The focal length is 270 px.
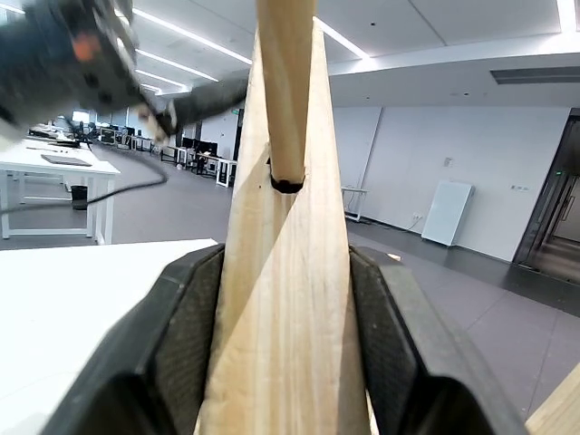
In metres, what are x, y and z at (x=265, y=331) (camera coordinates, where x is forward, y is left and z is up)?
(0.076, 0.006, -0.027)

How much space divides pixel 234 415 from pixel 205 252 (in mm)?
46

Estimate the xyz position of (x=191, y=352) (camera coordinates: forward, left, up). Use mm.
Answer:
(69, 24, -30)

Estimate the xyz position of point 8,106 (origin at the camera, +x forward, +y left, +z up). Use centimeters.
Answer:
(17.0, 17.8, 8.1)

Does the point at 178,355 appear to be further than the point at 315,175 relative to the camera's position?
No

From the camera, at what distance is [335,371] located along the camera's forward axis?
0.238 feet

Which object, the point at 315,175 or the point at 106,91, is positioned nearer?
the point at 315,175

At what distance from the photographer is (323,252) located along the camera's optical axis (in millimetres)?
87

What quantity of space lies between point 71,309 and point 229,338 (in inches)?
20.56

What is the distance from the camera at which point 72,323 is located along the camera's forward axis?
42.9 centimetres

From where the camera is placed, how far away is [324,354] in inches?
2.91

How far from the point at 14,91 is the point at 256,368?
22.4 centimetres

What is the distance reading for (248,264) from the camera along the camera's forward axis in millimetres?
85

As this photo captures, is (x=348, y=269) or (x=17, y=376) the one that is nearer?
(x=348, y=269)

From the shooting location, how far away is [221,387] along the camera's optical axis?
0.07 meters

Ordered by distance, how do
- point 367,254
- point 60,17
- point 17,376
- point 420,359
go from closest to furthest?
point 420,359
point 367,254
point 60,17
point 17,376

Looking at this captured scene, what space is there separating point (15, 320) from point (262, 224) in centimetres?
52.9

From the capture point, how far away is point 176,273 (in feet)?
0.24

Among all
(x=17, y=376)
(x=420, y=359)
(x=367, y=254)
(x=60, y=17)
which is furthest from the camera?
(x=17, y=376)

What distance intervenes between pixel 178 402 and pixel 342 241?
62 mm

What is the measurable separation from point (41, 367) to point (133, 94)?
38.0 centimetres

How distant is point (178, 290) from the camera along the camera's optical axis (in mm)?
68

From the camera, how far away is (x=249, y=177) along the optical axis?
9.7 cm
